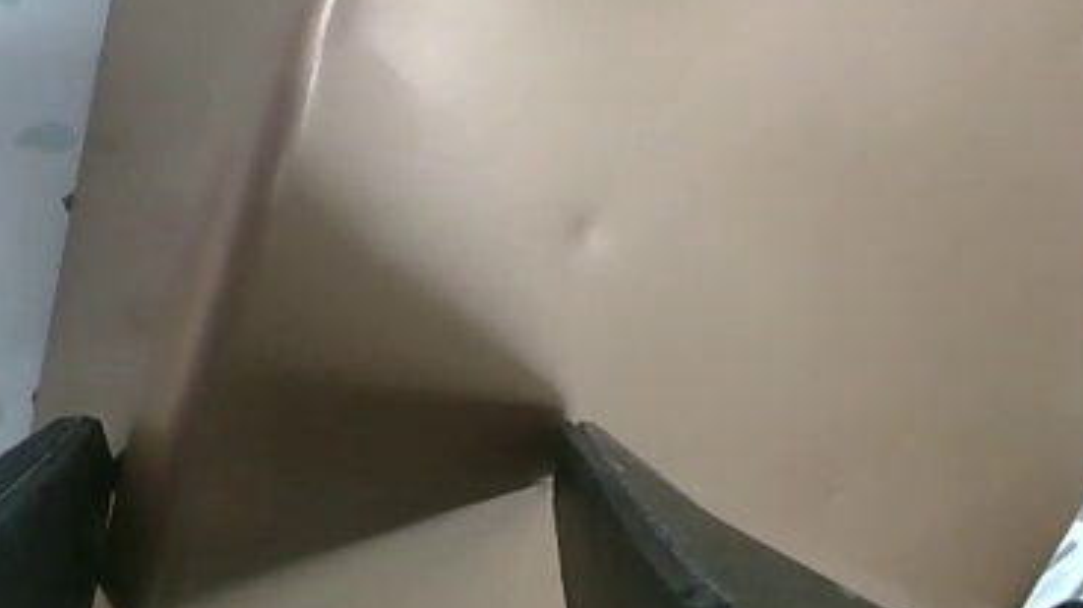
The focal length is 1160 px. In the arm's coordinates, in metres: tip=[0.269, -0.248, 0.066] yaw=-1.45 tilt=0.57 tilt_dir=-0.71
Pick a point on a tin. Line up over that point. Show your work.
Tin: pixel (727, 101)
Where the gripper would land: (327, 444)
Gap right in the image ≈ 0.045 m
Gap up in the image ≈ 0.045 m
Image right, in the arm's axes = (cos(yaw), sin(yaw)) = (cos(-1.45), sin(-1.45)) = (0.121, -0.993)
Image up, in the arm's axes = (-sin(yaw), cos(yaw)) = (0.993, 0.121)
Move = gap right * image right + gap up * image up = 0.045 * (0.121, -0.993) + 0.045 * (0.993, 0.121) = (0.050, -0.039) m
Goal = tip + move = (0.269, -0.248) + (0.050, -0.039) = (0.319, -0.287) m
Distance to move = sqrt(0.050^2 + (-0.039)^2) = 0.063 m
Lined up before the move (within 0.02 m)? 0.063 >= 0.02, so no
